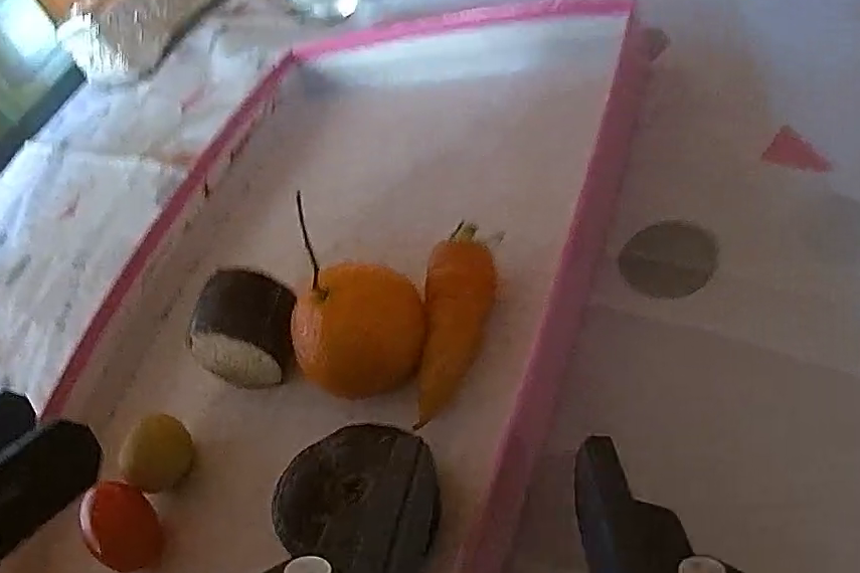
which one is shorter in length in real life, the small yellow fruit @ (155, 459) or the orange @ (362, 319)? The small yellow fruit.
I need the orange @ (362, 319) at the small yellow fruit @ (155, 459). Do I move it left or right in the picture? Left.
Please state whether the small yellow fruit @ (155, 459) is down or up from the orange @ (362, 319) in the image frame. Down.
